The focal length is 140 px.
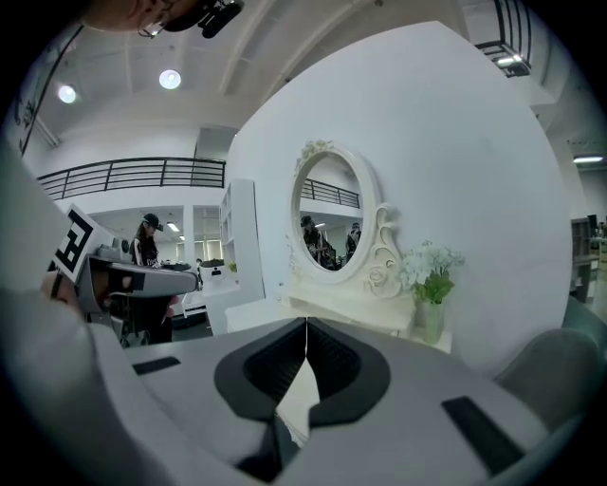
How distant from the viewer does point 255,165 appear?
54.64 inches

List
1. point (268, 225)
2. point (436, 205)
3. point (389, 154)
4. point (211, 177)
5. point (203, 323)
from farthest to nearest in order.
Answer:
1. point (211, 177)
2. point (203, 323)
3. point (268, 225)
4. point (389, 154)
5. point (436, 205)

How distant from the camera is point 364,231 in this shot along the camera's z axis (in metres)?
0.48

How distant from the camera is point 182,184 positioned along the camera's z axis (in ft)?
8.88

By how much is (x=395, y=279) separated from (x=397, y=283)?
1.3cm

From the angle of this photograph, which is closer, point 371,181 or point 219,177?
point 371,181

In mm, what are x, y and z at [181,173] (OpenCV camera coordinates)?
(-3105, -1808, 2713)

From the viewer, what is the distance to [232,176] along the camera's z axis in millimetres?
2390

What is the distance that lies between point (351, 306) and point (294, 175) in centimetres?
71.2

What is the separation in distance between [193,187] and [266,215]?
2.97 metres

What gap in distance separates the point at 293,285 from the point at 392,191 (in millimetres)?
712

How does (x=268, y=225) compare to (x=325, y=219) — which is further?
(x=268, y=225)

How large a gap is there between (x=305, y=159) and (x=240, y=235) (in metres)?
0.98

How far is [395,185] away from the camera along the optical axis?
410mm

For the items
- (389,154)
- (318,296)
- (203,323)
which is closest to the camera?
(389,154)

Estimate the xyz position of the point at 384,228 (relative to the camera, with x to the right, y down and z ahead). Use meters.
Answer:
(0.255, -0.055, 0.427)

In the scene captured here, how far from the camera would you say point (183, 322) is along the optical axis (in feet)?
6.10

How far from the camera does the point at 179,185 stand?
255.2 cm

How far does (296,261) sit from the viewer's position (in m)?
0.83

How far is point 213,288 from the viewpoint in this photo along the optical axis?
4.705ft

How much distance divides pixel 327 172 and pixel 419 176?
16.16 inches

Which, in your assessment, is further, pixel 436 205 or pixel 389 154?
pixel 389 154

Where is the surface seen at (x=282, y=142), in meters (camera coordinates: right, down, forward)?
(-0.176, -0.776, 0.945)
